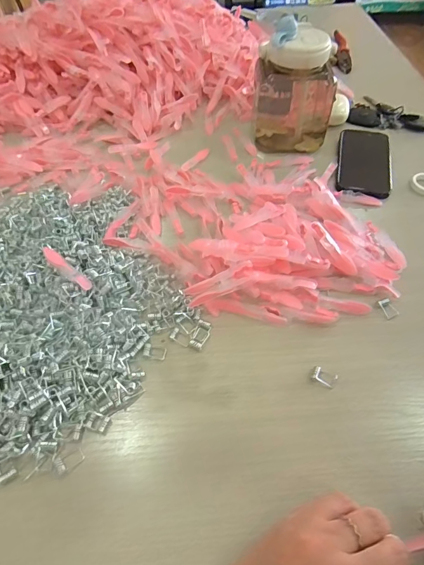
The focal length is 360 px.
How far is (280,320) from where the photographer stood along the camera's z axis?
0.379 metres

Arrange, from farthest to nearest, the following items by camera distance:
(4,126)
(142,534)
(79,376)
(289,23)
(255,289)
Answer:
1. (4,126)
2. (289,23)
3. (255,289)
4. (79,376)
5. (142,534)

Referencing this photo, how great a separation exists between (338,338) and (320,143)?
34.6 centimetres

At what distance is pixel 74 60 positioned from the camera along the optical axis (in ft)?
2.041

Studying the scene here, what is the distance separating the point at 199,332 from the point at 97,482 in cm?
16.0

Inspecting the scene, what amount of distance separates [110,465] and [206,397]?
99 millimetres

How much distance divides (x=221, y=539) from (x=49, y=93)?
0.699 metres

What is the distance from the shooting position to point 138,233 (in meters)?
0.461

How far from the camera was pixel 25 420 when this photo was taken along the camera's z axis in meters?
0.316

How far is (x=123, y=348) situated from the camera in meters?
0.360

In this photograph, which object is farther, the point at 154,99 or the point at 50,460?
the point at 154,99

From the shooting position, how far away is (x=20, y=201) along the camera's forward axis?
1.633 ft

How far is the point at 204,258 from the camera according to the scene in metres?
0.395

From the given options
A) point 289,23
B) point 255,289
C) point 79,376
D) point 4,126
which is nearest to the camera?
point 79,376

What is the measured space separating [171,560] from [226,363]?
0.529ft

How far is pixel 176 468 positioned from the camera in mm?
306

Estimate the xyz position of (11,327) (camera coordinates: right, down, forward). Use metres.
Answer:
(-0.203, 0.046, 0.366)

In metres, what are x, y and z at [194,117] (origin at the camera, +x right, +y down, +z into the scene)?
(-0.031, -0.296, 0.648)

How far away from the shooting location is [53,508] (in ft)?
0.935

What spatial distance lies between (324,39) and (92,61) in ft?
1.272

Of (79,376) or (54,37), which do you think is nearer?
(79,376)

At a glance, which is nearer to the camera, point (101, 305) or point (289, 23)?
point (101, 305)

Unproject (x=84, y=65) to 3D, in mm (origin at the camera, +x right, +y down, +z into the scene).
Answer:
(-221, -376, 624)
